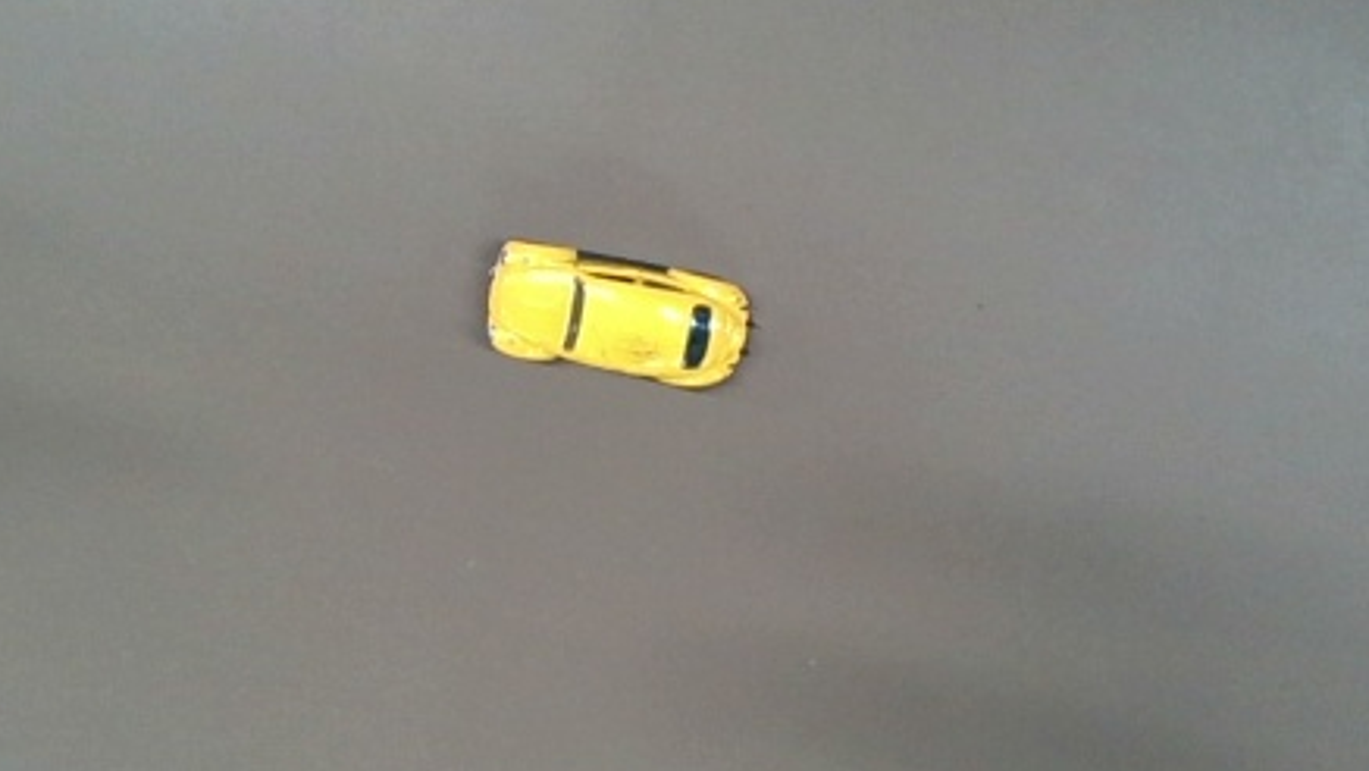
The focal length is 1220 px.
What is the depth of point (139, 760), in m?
0.567
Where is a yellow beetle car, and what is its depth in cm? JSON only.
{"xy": [624, 314], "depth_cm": 47.5}
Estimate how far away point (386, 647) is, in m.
0.549
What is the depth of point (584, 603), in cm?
54.0
